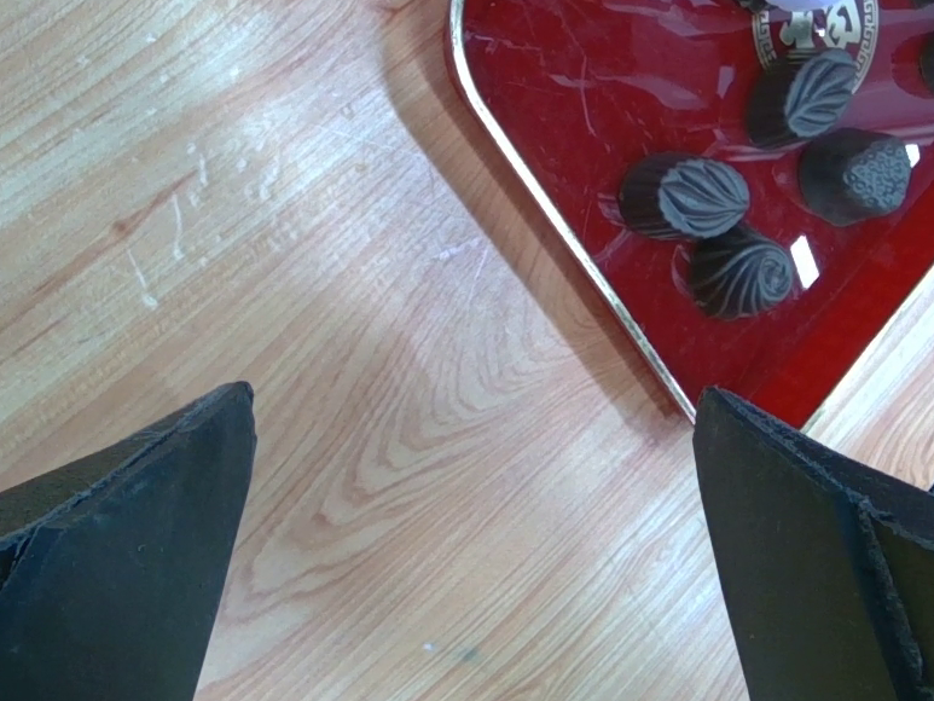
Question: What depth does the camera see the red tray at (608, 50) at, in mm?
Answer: about 207mm

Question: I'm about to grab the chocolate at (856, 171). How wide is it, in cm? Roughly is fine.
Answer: about 3cm

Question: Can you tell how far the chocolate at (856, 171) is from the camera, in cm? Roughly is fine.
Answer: about 23cm

